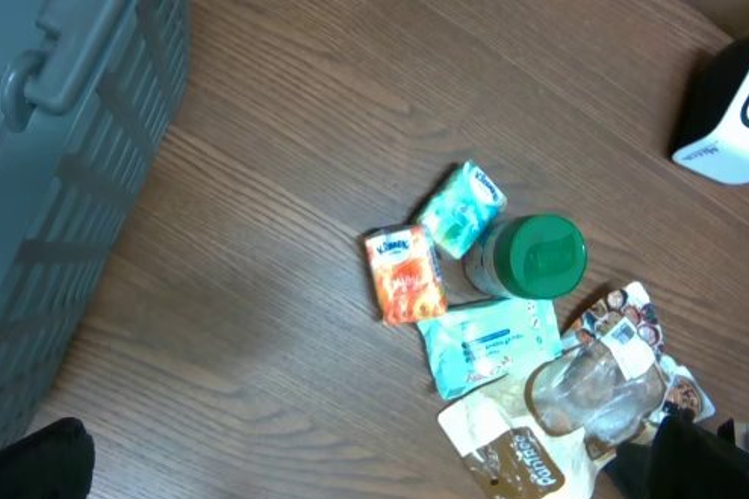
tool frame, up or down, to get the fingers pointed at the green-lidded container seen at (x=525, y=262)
Down
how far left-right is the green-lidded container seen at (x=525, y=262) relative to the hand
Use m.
Right: 0.126m
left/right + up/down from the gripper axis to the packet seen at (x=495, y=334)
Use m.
Right: 0.126m and down: 0.170m
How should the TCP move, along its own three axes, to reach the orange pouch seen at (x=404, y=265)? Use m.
Right: 0.041m, down: 0.101m and forward: 0.298m
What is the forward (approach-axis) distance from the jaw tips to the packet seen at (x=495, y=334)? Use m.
0.299m
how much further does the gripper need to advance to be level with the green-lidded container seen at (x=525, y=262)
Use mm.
258mm
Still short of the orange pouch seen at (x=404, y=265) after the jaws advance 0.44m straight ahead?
Nope
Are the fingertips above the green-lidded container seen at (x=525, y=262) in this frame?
Nope
